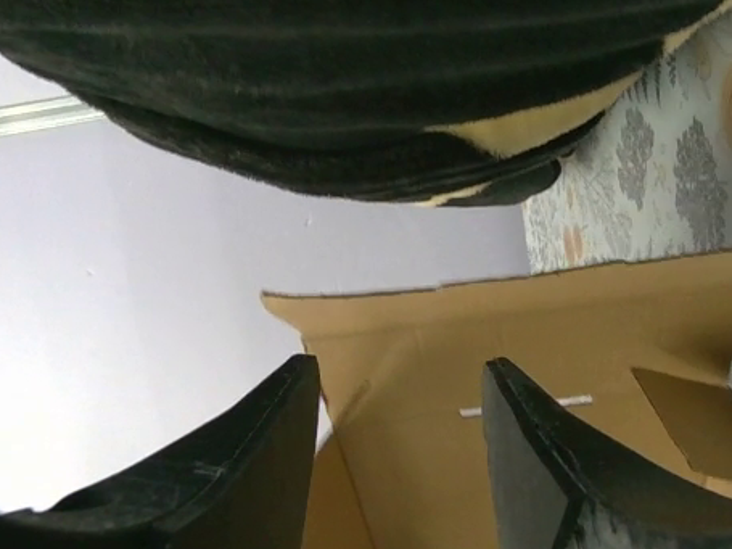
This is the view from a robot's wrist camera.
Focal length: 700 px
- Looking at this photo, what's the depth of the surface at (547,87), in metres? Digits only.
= 0.204
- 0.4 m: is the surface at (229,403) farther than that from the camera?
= Yes
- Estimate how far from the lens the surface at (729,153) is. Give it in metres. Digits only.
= 0.281
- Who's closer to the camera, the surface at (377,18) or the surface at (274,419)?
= surface at (274,419)
